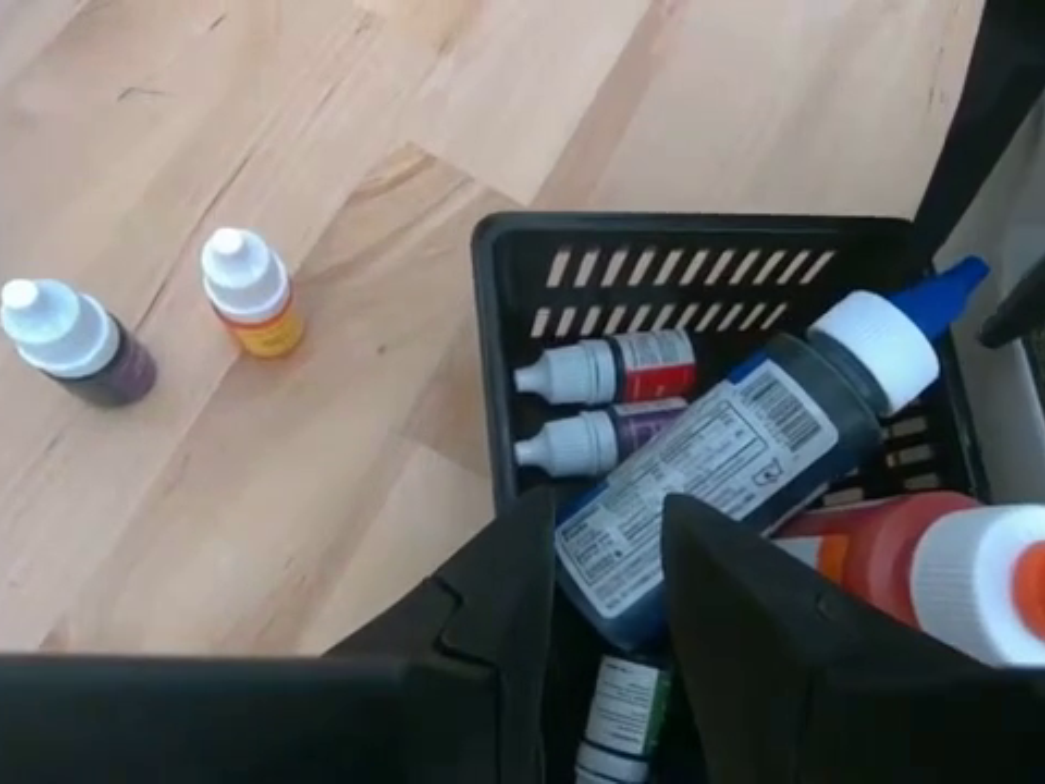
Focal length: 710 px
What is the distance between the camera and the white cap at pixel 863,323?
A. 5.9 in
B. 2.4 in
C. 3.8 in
A. 5.9 in

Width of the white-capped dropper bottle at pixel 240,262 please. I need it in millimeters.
17 mm

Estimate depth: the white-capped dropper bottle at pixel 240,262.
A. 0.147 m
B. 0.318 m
A. 0.147 m

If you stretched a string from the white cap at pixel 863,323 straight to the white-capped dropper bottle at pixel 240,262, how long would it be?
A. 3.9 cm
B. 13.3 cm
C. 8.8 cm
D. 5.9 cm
B. 13.3 cm

